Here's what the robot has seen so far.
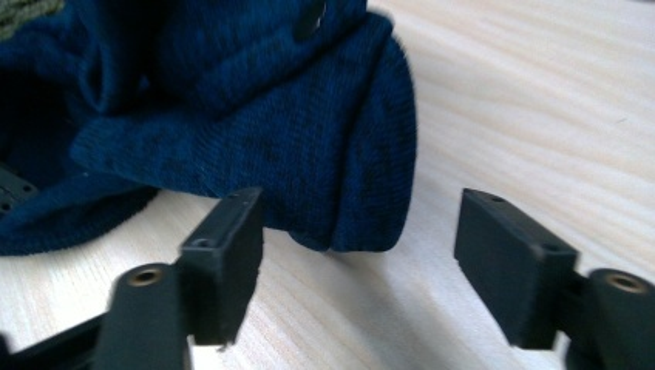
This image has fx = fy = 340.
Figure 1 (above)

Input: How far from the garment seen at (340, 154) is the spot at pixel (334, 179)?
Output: 0.4 inches
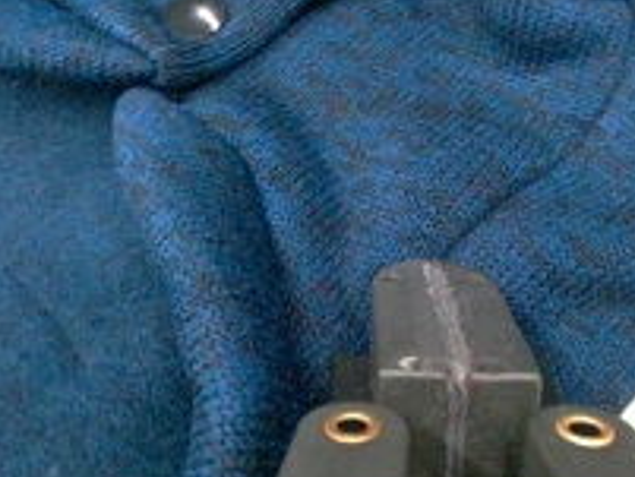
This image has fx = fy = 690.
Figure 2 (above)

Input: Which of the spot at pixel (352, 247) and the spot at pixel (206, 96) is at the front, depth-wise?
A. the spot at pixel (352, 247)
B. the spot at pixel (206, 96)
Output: A. the spot at pixel (352, 247)
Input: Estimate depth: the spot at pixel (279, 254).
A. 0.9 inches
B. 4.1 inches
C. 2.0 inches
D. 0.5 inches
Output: B. 4.1 inches
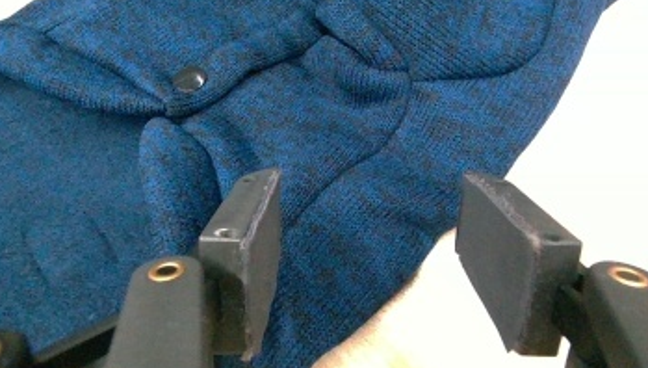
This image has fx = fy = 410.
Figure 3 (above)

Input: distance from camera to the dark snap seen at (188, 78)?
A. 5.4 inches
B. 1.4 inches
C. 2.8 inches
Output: A. 5.4 inches
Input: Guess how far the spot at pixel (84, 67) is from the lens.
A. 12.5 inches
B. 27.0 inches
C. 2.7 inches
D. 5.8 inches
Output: D. 5.8 inches
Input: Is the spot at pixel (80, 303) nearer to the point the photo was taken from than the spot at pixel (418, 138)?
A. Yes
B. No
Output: A. Yes
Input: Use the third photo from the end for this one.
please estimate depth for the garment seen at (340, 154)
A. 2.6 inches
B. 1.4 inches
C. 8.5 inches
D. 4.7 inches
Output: D. 4.7 inches
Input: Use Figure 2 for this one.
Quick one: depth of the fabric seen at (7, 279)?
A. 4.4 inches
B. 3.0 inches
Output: A. 4.4 inches
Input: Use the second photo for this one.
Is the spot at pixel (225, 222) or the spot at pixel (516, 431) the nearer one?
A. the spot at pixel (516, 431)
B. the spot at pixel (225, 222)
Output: A. the spot at pixel (516, 431)
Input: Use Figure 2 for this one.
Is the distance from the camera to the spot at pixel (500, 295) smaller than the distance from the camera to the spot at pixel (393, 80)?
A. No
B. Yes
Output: B. Yes
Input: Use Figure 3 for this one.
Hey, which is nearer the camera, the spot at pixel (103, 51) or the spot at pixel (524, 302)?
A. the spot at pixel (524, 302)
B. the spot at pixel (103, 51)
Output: A. the spot at pixel (524, 302)
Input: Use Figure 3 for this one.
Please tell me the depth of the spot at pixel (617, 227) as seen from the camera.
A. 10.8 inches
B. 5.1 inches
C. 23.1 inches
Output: B. 5.1 inches
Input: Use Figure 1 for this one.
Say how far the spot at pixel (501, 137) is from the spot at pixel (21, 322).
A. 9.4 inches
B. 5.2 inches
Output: A. 9.4 inches
